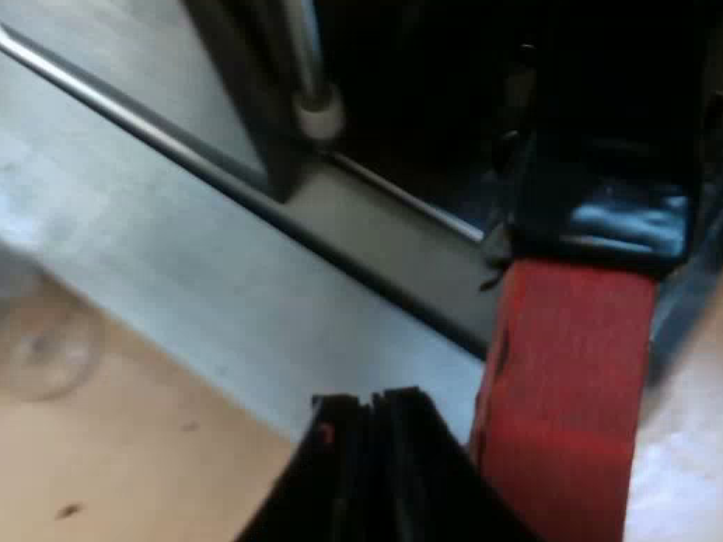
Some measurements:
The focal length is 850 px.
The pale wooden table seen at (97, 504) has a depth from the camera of 29 centimeters.
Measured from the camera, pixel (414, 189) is 26 centimeters away.
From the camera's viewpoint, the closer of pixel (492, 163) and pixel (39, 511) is pixel (492, 163).
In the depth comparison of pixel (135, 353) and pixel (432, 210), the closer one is pixel (432, 210).
